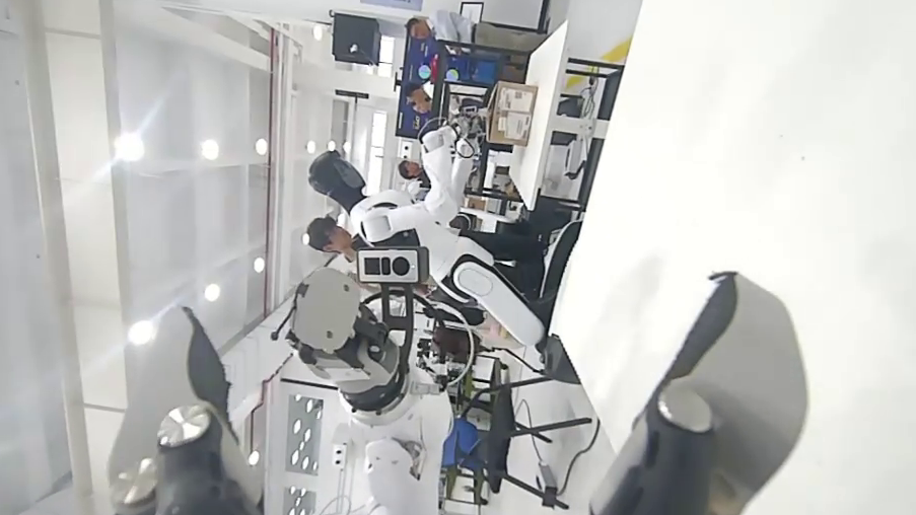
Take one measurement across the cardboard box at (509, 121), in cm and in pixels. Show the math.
Physical size ~ 22.7 cm
Edges: (506, 144), (515, 83)
Size in the image = sqrt((515 - 506)**2 + (144 - 83)**2) = 62 px
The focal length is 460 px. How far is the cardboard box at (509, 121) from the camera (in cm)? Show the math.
Depth = focal length * physical size / size in the image = 460 * 22.7 / 62 = 168.4 cm
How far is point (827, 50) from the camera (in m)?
0.25
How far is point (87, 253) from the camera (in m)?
3.51
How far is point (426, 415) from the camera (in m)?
0.45
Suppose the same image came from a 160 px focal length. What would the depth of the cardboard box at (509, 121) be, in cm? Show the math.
Depth = focal length * physical size / size in the image = 160 * 22.7 / 62 = 58.6 cm
